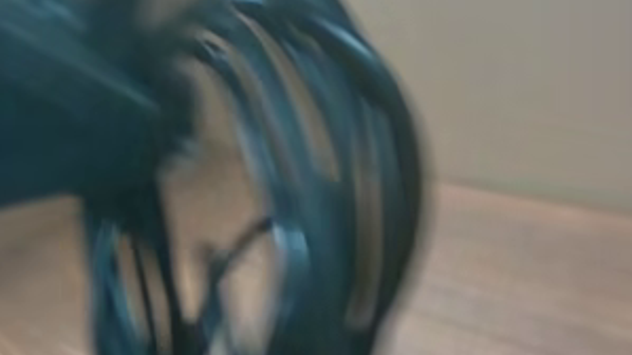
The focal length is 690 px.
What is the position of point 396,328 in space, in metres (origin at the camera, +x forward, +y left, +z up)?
(0.629, -0.072, -0.139)

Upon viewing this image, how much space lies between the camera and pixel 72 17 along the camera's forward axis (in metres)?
0.12

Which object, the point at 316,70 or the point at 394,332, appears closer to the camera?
the point at 316,70

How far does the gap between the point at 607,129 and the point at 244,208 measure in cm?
45.6

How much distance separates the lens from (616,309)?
1.958ft

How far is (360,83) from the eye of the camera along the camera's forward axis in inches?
3.29

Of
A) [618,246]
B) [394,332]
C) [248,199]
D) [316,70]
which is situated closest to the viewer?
[316,70]

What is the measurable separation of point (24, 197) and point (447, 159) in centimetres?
77.0

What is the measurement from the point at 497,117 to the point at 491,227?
12.5 cm

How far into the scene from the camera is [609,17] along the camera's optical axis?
66.4 centimetres

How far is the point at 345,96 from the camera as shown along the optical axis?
83 millimetres

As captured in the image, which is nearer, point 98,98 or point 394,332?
point 98,98

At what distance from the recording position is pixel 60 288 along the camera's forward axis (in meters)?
0.83

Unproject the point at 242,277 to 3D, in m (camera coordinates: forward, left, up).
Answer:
(0.765, 0.084, -0.114)

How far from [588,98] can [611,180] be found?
0.296 ft

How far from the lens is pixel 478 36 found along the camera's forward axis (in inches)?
30.03

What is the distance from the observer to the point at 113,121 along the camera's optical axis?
11.7cm

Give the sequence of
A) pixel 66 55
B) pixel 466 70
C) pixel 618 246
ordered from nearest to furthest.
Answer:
1. pixel 66 55
2. pixel 618 246
3. pixel 466 70

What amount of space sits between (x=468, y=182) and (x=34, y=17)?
77.7 cm

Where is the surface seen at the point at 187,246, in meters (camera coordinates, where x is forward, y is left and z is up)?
(0.867, 0.166, -0.089)

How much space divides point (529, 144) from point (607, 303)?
223 mm

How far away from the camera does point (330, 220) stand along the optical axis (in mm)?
82

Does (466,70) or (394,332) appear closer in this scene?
(394,332)
